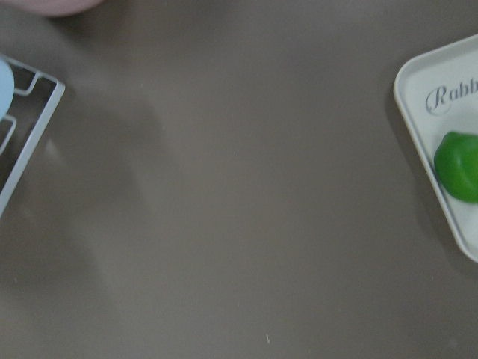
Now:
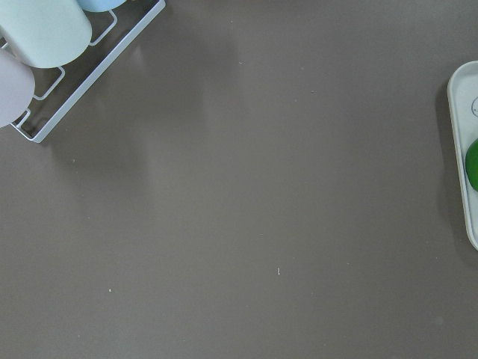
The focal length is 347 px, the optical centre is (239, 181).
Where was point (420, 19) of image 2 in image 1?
[345, 23]
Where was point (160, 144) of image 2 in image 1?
[102, 240]
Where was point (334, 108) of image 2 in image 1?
[279, 147]
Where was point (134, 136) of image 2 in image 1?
[72, 239]
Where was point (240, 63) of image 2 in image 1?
[164, 126]
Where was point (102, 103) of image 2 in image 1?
[28, 213]
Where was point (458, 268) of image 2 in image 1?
[458, 283]
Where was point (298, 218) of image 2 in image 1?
[273, 278]
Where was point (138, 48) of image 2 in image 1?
[49, 141]
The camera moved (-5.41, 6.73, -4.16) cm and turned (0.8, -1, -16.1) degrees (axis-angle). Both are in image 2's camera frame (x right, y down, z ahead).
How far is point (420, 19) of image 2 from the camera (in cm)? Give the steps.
Match in image 1: (345, 23)
Lens distortion: small
Corrected for the turn = (345, 23) rotated by (-0.8, 1, 16.1) degrees = (390, 64)
Parallax in y = 64 − 19 = 45 px
Pixels from centre = 64 − 181 = -117 px
Depth = (focal length × move down − pixels from centre × move ahead) / parallax = (347 × 6.73 − (-117) × (-4.16)) / 45 = (2335.31 − 486.72) / 45 = 1848.59 / 45 = 41.1 cm
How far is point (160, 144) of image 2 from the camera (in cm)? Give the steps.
Match in image 1: (102, 240)
Lens distortion: small
Corrected for the turn = (102, 240) rotated by (-0.8, 1, 16.1) degrees = (97, 205)
Parallax in x = 97 − 160 = -63 px
Pixels from centre = 97 − 239 = -142 px
Depth = (focal length × move right − pixels from centre × move ahead) / parallax = (347 × (-5.41) − (-142) × (-4.16)) / (-63) = (-1877.27 − 590.72) / (-63) = -2467.99 / (-63) = 39.2 cm
